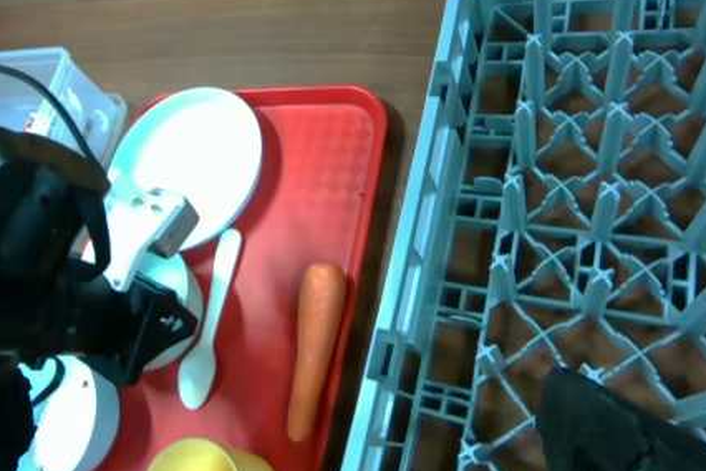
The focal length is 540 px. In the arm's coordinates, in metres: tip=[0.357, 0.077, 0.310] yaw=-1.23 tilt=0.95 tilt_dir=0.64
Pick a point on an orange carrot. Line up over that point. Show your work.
Orange carrot: pixel (323, 292)
Where the gripper would land: (461, 443)
Offset right in the picture ~ -0.085 m
Offset up in the picture ~ 0.104 m
Picture right, in the arm's axes = (cos(yaw), sin(yaw)) = (cos(-1.23), sin(-1.23)) = (0.334, -0.942)
Picture up, in the arm's axes = (-sin(yaw), cos(yaw)) = (0.942, 0.334)
Move = offset right * picture right + offset up * picture up = -0.085 * (0.334, -0.942) + 0.104 * (0.942, 0.334) = (0.070, 0.115) m
New position = tip + move = (0.357, 0.077) + (0.070, 0.115) = (0.427, 0.192) m
Distance to move = sqrt(0.070**2 + 0.115**2) = 0.135 m
Lined up before moving (within 0.02 m)? 0.135 >= 0.02, so no
